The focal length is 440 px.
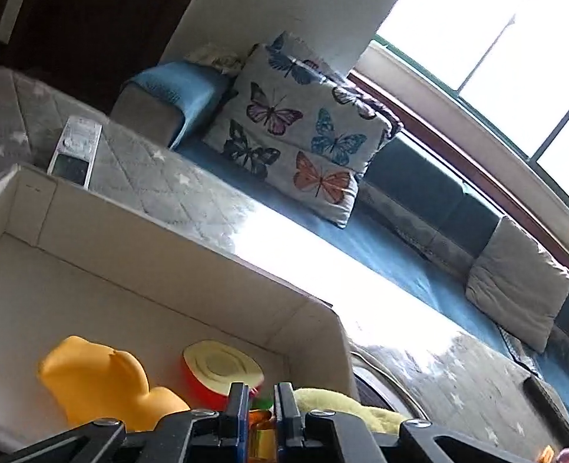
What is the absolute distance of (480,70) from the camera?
2.360 metres

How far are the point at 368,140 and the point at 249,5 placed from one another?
0.794 metres

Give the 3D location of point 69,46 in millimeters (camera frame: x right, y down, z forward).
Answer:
(-1089, -996, 1950)

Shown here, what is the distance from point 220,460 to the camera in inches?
3.71

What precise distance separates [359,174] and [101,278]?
1.423m

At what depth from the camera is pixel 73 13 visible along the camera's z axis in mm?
1886

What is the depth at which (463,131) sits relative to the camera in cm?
235.8

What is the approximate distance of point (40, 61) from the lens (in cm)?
197.7

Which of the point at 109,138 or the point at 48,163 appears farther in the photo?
the point at 109,138

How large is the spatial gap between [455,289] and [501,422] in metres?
1.422

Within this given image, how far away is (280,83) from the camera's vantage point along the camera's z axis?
1.538m

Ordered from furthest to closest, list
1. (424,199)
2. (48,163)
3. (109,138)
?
(424,199) → (109,138) → (48,163)

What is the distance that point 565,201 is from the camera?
256.3 cm

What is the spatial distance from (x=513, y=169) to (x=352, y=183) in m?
1.411

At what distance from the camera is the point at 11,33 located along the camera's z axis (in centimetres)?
179.2

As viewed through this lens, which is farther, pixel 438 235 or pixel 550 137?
pixel 550 137

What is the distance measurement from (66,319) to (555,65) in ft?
9.714

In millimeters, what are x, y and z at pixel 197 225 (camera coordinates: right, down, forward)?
(-91, -8, 455)

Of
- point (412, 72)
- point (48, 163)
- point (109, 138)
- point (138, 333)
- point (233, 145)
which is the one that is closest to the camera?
point (138, 333)

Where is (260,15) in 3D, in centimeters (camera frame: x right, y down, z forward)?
(-9.2, -94.4, 174.3)

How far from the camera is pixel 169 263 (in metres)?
0.318

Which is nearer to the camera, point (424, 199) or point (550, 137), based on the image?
point (424, 199)

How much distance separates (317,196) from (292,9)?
0.854 metres
